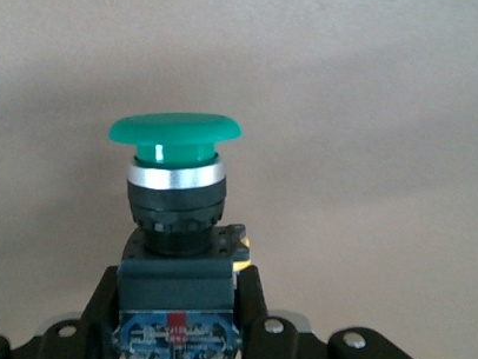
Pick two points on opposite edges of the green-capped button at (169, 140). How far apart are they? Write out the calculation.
Actual span ≈ 3.4 cm
Opposite edges: (113, 140), (225, 140)
Span in the image = 225 - 113 = 112 px
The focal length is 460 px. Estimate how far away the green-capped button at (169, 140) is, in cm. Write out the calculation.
Depth = focal length * actual span / span in the image = 460 * 3.4 / 112 = 14.0 cm
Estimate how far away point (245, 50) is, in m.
0.235
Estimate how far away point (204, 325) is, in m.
0.130
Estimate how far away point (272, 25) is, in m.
0.233
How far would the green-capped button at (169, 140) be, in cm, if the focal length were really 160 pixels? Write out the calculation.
Depth = focal length * actual span / span in the image = 160 * 3.4 / 112 = 4.9 cm
